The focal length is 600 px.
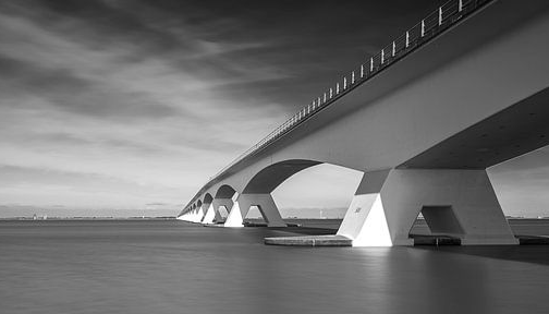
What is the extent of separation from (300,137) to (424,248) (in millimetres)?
18283

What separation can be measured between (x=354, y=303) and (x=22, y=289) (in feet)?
31.0

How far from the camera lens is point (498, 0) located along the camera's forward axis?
71.4 feet

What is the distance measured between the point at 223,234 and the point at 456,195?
3013cm

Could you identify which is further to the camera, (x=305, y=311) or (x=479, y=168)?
(x=479, y=168)

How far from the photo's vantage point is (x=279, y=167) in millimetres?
61812

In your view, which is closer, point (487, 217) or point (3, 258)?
point (3, 258)

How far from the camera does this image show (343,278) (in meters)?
19.4

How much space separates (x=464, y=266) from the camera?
23547mm

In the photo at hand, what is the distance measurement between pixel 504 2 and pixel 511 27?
86.9 inches

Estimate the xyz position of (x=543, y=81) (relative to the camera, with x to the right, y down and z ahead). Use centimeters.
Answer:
(935, -263, 2151)

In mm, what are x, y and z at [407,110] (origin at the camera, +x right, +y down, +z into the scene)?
(6985, -2421, 32063)

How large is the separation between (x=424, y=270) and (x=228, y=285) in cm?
758

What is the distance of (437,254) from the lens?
30.0 meters

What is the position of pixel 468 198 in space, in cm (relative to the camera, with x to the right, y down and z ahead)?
(1148, 249, 3618)

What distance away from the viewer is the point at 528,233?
81.1 metres

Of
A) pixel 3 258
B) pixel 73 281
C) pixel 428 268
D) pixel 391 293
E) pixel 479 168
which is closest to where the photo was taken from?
pixel 391 293

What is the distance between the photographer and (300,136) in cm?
5060

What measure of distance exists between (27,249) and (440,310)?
32.8m

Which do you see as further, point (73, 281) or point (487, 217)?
point (487, 217)

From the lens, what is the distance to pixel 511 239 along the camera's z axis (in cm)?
3773

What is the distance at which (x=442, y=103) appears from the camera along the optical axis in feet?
94.0

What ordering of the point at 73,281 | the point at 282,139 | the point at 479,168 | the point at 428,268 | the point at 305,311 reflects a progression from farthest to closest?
the point at 282,139 > the point at 479,168 > the point at 428,268 > the point at 73,281 > the point at 305,311
